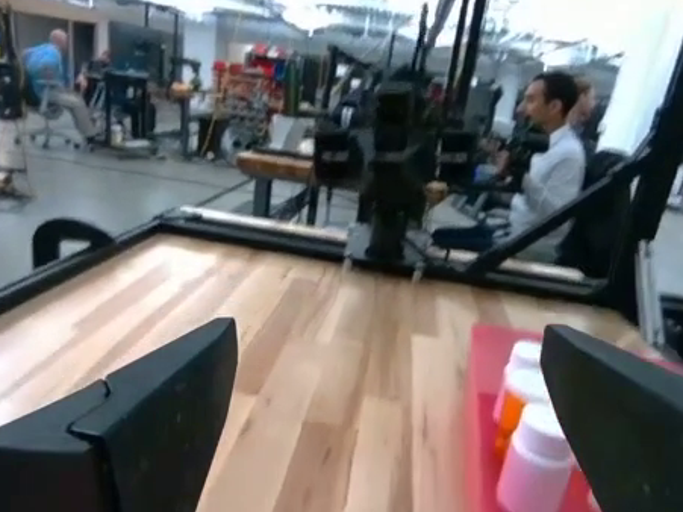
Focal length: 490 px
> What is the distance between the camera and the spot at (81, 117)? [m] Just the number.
4.788
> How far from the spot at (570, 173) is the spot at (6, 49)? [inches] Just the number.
165.3
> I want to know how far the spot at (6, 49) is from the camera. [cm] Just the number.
381.3
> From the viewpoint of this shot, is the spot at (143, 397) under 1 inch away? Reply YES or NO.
NO.
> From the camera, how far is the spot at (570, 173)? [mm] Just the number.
1634
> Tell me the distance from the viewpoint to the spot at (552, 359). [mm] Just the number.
103
